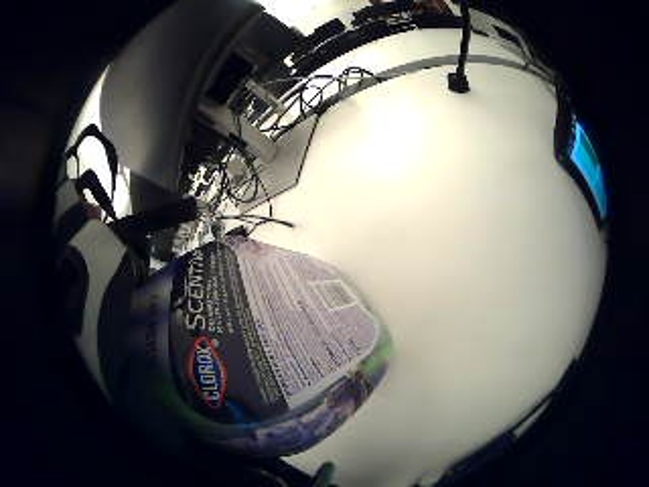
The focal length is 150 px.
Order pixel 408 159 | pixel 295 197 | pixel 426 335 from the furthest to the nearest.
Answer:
pixel 295 197 > pixel 408 159 > pixel 426 335

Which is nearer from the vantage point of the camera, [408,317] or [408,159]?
[408,317]

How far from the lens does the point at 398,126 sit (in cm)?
17.4

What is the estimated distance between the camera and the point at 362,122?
21.7 cm

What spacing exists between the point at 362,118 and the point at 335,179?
0.132m

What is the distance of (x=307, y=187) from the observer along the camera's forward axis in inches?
9.33

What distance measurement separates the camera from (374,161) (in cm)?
18.1

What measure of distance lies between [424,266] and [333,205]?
0.127 m

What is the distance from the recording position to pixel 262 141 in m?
0.309

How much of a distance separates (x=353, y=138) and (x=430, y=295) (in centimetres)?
23.2

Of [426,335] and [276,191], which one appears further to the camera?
[276,191]

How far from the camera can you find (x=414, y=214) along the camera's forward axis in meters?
0.136

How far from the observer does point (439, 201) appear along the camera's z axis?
0.408 ft

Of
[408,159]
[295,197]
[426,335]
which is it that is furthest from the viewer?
[295,197]

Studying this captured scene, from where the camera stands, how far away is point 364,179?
7.14 inches

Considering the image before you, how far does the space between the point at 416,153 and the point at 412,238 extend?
0.104 meters

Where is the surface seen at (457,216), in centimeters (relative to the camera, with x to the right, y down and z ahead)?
(11.5, -1.7, 11.2)

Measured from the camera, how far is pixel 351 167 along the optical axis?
0.199m

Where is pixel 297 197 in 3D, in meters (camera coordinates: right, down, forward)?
(-0.053, -0.060, 0.243)

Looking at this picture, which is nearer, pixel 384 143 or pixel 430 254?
pixel 430 254

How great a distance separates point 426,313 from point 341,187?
0.170 metres

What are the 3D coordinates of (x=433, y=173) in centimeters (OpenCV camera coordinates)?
(10.8, -6.4, 13.4)

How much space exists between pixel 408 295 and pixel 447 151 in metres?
0.159
